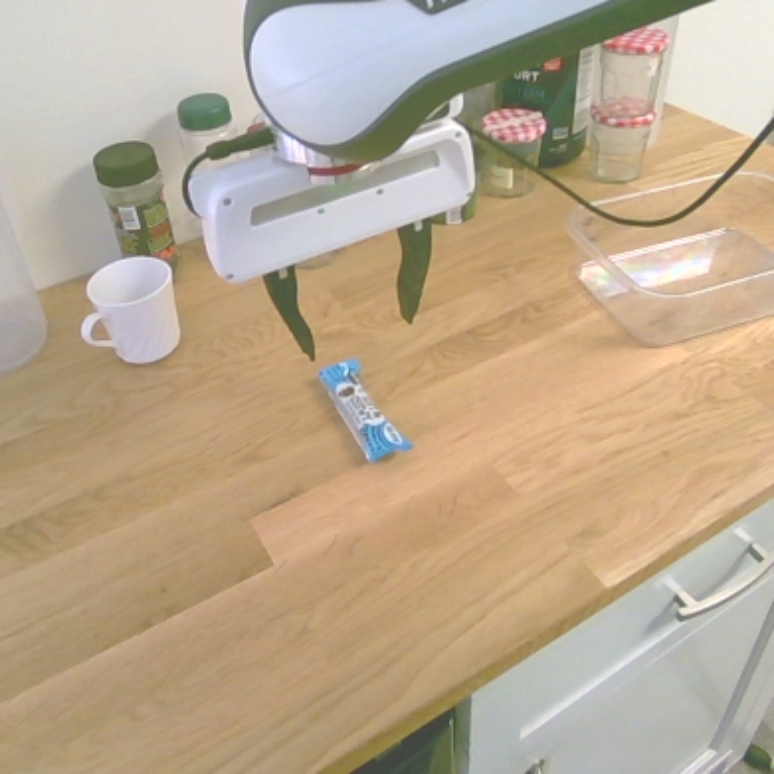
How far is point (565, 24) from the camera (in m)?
0.29
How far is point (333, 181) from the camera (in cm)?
52.9
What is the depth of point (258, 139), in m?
0.50
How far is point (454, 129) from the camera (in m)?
0.53
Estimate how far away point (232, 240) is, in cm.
51.8
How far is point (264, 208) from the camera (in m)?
0.52
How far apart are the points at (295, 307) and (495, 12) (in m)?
0.32
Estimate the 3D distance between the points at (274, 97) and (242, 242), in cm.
17.9
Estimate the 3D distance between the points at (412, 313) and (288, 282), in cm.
11.9
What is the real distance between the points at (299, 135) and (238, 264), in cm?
18.1
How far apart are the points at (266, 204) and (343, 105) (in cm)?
18.7
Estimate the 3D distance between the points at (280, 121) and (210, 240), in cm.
17.2
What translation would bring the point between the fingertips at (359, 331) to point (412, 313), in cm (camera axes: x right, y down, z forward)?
4.3, -1.5, -0.2
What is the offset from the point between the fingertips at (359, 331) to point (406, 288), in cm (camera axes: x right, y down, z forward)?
3.8, -3.5, -1.9
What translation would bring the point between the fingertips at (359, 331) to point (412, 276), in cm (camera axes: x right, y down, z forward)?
4.2, -4.4, -2.3
